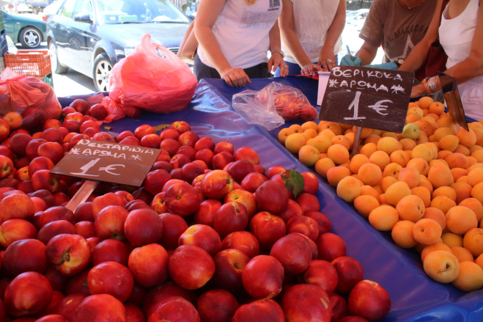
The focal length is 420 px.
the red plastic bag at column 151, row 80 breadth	0.27 m
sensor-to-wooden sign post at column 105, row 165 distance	0.90 m
